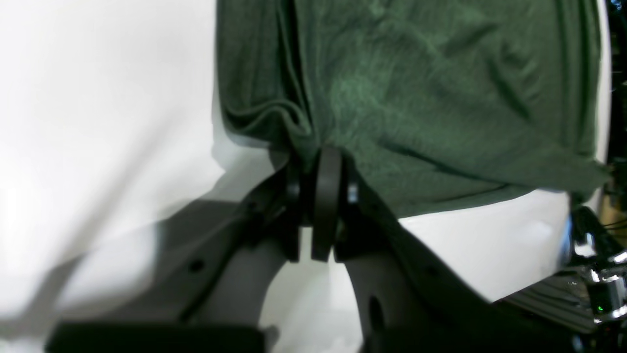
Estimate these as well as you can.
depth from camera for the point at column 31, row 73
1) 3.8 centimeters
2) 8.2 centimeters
2

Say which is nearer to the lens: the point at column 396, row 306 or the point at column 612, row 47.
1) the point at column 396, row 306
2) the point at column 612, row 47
1

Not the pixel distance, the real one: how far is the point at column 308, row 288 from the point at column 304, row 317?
1.7 centimeters

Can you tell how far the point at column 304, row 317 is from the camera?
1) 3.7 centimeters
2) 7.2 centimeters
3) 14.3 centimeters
3

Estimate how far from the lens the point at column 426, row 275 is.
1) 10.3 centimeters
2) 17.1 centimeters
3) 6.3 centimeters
3

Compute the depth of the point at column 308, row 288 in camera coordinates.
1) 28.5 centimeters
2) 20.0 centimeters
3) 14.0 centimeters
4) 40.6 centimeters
3

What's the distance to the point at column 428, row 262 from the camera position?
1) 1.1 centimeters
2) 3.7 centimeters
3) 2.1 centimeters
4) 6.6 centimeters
4

